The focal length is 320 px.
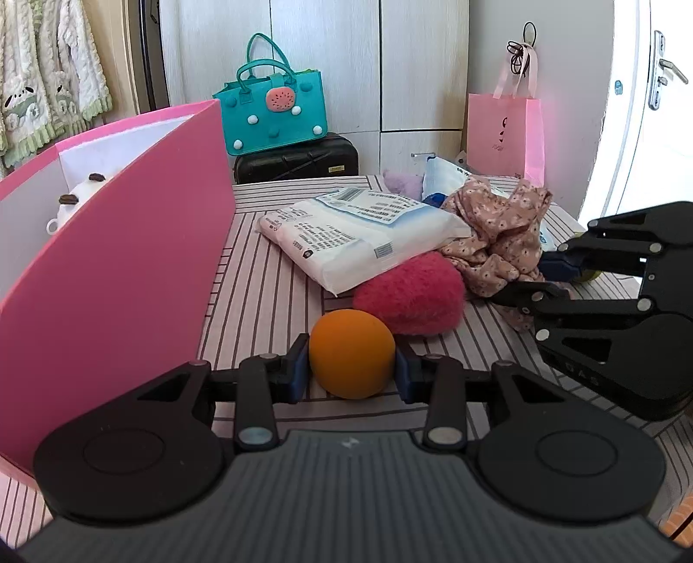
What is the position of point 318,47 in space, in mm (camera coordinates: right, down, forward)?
(-96, -692, 847)

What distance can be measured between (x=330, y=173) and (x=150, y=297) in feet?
2.671

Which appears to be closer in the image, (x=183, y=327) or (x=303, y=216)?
(x=183, y=327)

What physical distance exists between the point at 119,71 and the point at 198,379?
124.6 centimetres

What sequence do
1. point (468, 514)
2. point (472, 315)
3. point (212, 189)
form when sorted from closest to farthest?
point (468, 514)
point (472, 315)
point (212, 189)

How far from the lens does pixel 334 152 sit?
86.9 centimetres

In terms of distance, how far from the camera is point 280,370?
0.111 meters

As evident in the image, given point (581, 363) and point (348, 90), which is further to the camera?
point (348, 90)

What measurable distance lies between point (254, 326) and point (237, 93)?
76.0 centimetres

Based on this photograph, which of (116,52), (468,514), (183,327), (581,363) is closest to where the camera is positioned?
(468,514)

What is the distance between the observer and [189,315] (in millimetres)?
168

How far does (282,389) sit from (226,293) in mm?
123

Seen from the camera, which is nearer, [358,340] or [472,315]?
[358,340]

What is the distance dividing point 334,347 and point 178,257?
0.101 metres

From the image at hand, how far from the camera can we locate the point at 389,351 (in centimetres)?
12.8

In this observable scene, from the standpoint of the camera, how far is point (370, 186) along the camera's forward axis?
1.116 feet

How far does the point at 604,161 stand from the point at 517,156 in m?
0.252

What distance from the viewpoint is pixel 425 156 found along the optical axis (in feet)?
3.841

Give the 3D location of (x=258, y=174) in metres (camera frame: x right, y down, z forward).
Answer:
(-0.246, -0.253, 0.833)

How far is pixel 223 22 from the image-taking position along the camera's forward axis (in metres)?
0.718

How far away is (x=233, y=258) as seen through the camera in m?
0.239

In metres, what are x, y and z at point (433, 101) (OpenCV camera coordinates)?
(0.308, -0.605, 1.040)

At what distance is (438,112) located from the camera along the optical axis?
1.070 meters
